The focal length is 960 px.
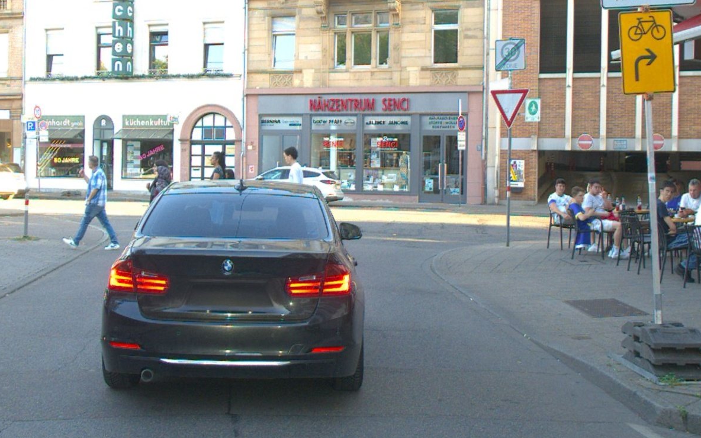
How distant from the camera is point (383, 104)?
40119 mm

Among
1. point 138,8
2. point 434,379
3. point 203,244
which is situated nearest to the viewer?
point 203,244

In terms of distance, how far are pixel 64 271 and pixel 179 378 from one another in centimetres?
933

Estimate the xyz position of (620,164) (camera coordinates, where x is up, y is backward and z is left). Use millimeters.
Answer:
(2949, -54461, -15172)

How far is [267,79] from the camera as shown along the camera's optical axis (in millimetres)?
41896

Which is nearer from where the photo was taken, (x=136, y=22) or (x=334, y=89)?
(x=334, y=89)

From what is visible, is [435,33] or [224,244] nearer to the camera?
[224,244]

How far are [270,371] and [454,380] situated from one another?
6.31 feet

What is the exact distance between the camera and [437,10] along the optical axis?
39552mm

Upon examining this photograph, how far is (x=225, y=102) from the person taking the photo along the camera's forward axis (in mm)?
42499

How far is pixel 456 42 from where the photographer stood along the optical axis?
46.7 m

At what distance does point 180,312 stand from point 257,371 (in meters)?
0.57

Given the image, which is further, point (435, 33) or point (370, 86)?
point (435, 33)

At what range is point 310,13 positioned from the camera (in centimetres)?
4110

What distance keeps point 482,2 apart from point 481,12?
37 cm

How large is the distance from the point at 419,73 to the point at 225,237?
34508 mm

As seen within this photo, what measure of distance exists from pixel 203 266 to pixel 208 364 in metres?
0.57

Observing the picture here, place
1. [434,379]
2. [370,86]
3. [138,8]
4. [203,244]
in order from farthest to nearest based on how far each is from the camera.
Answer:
[138,8] → [370,86] → [434,379] → [203,244]

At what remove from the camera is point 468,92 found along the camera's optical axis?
39.1m

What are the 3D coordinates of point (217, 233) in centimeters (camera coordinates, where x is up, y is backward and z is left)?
(-9, -593, 83)

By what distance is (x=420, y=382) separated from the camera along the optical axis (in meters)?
7.10

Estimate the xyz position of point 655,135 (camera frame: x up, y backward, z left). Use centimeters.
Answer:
(307, -3708, -1169)

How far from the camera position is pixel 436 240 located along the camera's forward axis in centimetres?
2067
